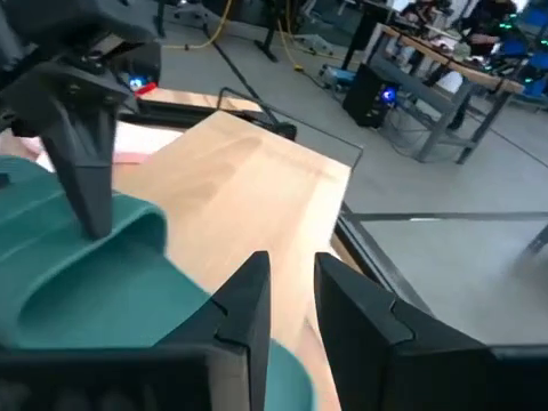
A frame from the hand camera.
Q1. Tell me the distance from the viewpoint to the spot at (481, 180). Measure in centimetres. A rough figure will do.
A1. I'd estimate 342 cm.

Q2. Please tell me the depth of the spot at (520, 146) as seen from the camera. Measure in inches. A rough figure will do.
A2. Around 173 in.

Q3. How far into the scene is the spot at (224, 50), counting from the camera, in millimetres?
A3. Approximately 4291 mm.

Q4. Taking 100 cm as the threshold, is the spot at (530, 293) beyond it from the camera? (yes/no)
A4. yes

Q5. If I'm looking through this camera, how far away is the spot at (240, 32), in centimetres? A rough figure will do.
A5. Approximately 483 cm.

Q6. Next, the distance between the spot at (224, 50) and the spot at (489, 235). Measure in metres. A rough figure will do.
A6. Just about 3.33 m.

